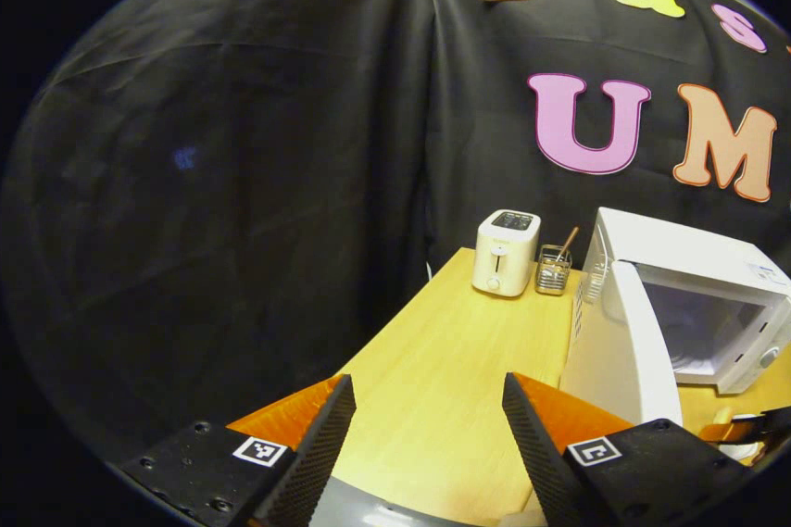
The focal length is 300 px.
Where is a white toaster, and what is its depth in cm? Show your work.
Pixel: (506, 251)
Opposite edges: (475, 247), (533, 258)
Size in the image = sqrt((533 - 475)^2 + (258 - 247)^2) = 59 px
Real size ≈ 12.6 cm
Depth = focal length * real size / size in the image = 300 * 12.6 / 59 = 64.1 cm
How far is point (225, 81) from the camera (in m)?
0.295
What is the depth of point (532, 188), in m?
0.758
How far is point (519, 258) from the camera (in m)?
0.595
